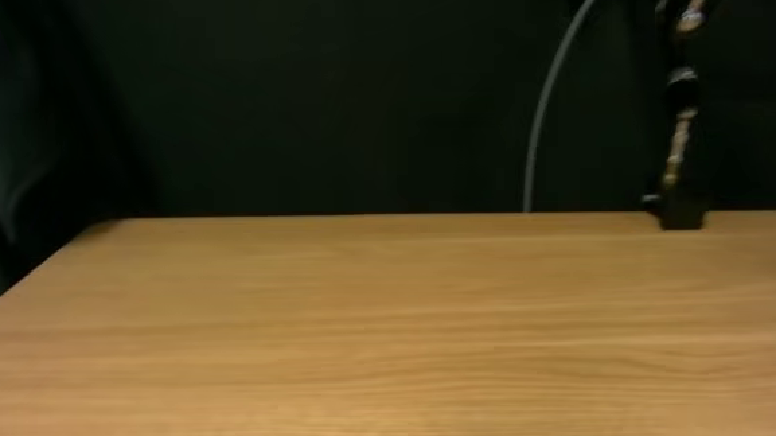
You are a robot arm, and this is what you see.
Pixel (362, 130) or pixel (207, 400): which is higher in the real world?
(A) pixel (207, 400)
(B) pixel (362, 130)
(B)
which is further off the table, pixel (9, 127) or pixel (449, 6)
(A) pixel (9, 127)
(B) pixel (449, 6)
(B)
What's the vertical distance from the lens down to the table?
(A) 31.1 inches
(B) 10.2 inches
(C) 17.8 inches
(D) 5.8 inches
(B)
